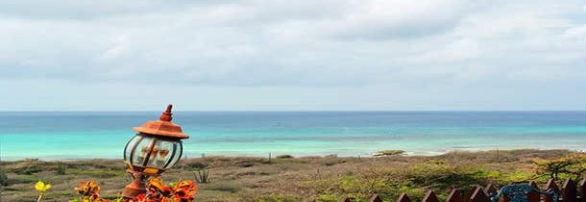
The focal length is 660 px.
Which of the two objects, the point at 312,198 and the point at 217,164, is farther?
the point at 217,164

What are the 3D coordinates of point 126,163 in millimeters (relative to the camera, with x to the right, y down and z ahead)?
(-900, 334, 3582)

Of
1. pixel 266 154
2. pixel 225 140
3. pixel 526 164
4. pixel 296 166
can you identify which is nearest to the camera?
pixel 526 164

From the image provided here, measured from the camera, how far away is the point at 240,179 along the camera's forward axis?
60.3 ft

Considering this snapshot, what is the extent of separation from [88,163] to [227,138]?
4515cm

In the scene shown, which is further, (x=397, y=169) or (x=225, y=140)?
(x=225, y=140)

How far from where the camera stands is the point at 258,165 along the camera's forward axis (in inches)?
915

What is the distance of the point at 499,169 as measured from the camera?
11.6m

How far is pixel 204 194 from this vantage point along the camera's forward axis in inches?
558

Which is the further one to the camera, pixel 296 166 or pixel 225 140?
pixel 225 140

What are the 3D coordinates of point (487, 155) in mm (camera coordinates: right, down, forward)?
(6526, 1821, 22266)

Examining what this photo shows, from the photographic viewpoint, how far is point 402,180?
862 cm

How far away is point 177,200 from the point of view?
288cm

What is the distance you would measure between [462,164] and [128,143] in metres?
6.89

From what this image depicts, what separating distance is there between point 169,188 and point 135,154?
0.69 metres

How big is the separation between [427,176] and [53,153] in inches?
1907

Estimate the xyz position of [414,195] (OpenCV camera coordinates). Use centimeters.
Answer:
(151, 117, 823)

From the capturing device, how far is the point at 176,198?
2.88 meters

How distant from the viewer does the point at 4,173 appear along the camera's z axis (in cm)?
2019

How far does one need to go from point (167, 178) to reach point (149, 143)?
15521 mm

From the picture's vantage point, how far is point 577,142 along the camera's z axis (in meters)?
55.3

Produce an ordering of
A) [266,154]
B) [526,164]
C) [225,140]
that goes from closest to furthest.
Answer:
[526,164] → [266,154] → [225,140]

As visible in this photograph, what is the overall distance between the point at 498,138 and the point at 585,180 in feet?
221
